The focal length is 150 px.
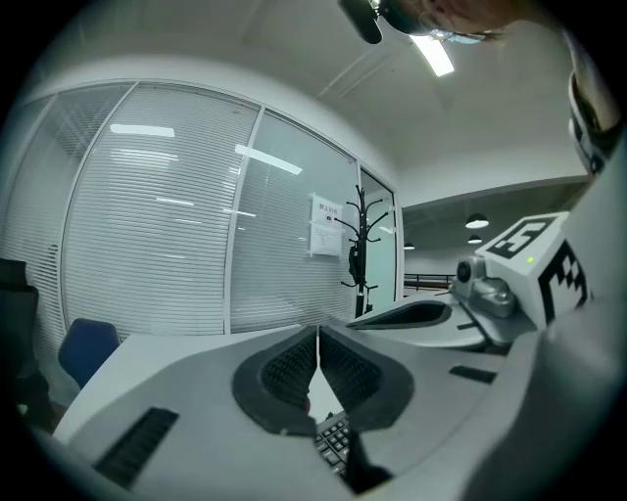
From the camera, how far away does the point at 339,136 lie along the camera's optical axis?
1336 millimetres

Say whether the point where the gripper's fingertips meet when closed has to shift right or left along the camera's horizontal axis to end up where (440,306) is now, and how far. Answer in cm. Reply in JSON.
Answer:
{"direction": "right", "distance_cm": 11.3}

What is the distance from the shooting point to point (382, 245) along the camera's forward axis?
1713mm

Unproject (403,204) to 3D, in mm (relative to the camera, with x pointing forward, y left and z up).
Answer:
(1962, -1326, 682)

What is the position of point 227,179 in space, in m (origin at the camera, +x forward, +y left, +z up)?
(0.751, 0.516, 0.422)

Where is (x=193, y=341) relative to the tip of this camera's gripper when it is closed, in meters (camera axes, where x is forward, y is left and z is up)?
(0.412, 0.595, -0.393)

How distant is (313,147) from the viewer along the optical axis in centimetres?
113.5

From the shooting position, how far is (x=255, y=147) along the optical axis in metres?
0.854

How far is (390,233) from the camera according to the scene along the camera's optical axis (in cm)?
185.0

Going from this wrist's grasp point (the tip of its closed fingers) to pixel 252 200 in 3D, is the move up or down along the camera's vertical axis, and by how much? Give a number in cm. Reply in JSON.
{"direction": "up", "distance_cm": 36.4}

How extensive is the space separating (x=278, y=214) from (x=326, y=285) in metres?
0.631

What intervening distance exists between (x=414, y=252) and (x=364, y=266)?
5.551 meters

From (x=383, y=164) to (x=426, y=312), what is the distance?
2.302 meters

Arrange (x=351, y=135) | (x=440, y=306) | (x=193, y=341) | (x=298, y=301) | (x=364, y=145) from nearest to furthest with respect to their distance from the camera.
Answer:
(x=440, y=306), (x=193, y=341), (x=298, y=301), (x=351, y=135), (x=364, y=145)

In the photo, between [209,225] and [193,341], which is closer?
[193,341]

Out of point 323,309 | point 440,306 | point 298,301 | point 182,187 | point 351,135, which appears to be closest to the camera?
point 440,306

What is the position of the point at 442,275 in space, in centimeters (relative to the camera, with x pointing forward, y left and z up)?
(419.6, -450.6, -89.2)

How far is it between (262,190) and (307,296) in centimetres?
78.7

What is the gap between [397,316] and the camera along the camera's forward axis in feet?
0.398

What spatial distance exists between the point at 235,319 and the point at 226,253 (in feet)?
1.248

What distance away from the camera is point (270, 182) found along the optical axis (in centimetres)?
91.3

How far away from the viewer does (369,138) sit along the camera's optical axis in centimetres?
169.5

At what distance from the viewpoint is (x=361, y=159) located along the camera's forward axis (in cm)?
151.8

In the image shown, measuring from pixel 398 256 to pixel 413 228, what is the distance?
4.542 m

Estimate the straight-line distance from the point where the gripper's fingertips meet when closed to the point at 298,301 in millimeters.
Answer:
923

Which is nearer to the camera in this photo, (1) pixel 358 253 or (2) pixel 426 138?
(1) pixel 358 253

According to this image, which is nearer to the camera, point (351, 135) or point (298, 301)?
point (298, 301)
